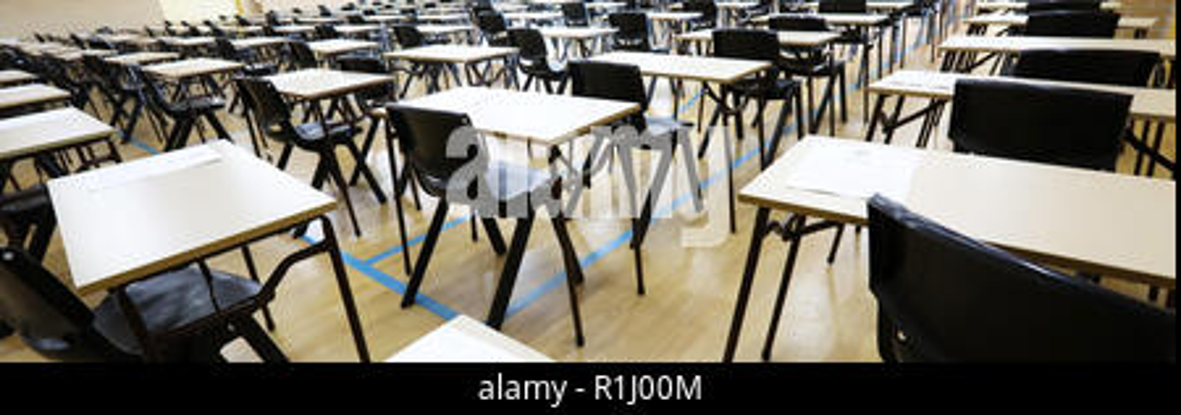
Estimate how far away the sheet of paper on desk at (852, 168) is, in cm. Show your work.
Endpoints: (796, 162), (913, 178)
True size ~ 29.2 cm
Apparent size = sqrt((913 - 796)**2 + (178 - 162)**2) = 118 px
Focal length ~ 590 px
Distance = focal length * true size / apparent size = 590 * 29.2 / 118 = 146.0 cm
